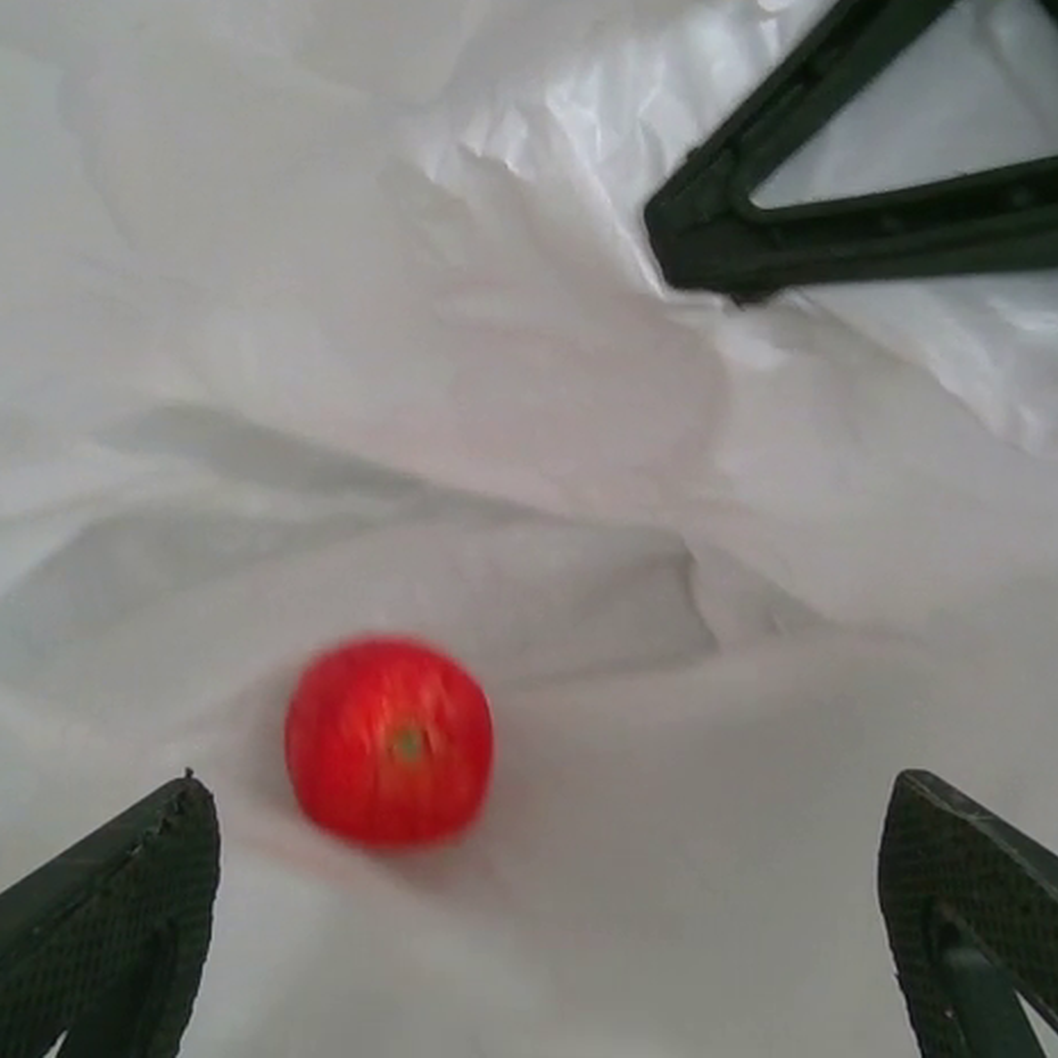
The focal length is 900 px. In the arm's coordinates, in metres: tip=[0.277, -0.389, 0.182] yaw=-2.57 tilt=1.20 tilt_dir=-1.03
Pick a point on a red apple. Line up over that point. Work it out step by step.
Red apple: pixel (390, 738)
Spot straight below the gripper: below the picture
Error right in the picture ≈ -0.030 m
Error up in the picture ≈ 0.066 m
Picture right, in the arm's axes = (cos(yaw), sin(yaw)) = (cos(-2.57), sin(-2.57)) = (-0.841, -0.541)
Picture up, in the arm's axes = (-sin(yaw), cos(yaw)) = (0.541, -0.841)
Move = error right × picture right + error up × picture up = -0.030 × (-0.841, -0.541) + 0.066 × (0.541, -0.841) = (0.061, -0.039) m
Goal = tip + move = (0.277, -0.389) + (0.061, -0.039) = (0.338, -0.428) m
Distance to move = √(0.061² + (-0.039)²) = 0.072 m
Lined up to begin with (within 0.02 m)? 0.072 ≥ 0.02, so no
